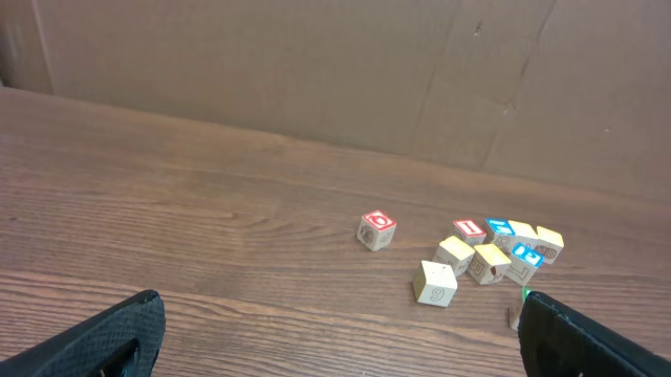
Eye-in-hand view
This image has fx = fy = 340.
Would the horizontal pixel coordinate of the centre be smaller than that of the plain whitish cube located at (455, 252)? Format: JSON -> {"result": "yes"}
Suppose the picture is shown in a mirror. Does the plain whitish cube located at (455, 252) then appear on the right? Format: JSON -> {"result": "no"}
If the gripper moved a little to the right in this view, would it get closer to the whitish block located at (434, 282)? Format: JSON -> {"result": "yes"}
